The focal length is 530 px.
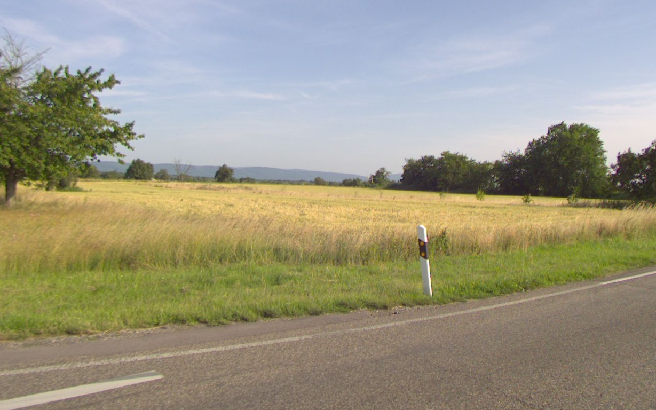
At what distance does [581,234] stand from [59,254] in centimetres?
1419

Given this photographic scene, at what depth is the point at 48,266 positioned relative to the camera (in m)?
10.5

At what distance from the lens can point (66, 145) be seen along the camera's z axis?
23283 mm

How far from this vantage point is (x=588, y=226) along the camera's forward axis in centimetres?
1634

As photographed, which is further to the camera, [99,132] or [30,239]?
[99,132]

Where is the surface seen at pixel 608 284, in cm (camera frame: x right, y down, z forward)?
(464, 127, 888)

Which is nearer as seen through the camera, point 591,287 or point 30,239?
point 591,287

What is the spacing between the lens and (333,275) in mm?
9808

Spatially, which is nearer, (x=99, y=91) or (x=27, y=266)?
(x=27, y=266)

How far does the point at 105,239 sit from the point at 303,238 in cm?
464

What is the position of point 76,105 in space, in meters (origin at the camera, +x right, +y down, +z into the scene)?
(-12.02, -4.55, 25.00)

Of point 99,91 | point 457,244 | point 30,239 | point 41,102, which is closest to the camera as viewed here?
point 30,239

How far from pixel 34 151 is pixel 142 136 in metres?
5.17

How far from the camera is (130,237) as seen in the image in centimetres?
1270

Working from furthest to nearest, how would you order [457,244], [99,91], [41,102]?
[99,91]
[41,102]
[457,244]

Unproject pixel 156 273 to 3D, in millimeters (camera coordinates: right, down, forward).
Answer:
(-3359, 1287, 10393)

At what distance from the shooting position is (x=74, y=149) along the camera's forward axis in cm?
2264

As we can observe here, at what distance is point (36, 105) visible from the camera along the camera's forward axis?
2183cm

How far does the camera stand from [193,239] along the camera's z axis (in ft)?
39.0

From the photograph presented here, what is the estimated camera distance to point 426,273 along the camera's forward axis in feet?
32.3

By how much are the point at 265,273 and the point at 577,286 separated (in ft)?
17.6

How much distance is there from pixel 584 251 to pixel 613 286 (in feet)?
13.2

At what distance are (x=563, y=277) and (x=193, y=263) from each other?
725 centimetres
